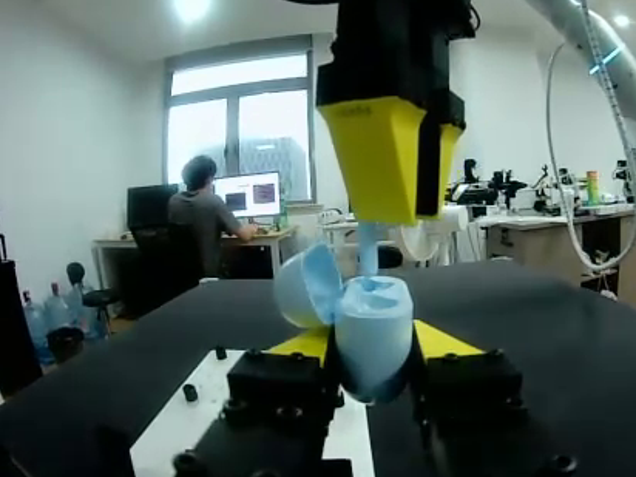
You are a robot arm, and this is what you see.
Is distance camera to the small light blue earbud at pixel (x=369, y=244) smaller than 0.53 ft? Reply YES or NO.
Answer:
YES
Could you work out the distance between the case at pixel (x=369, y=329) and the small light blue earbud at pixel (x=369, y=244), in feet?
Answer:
0.1 ft
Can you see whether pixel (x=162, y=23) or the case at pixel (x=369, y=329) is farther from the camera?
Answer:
Pixel (x=162, y=23)
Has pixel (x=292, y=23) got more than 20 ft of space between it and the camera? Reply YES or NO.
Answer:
NO
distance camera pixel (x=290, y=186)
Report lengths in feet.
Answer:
9.5 ft
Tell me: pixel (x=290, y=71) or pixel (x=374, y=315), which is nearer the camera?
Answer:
Pixel (x=374, y=315)
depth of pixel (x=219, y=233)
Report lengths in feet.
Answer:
6.0 ft
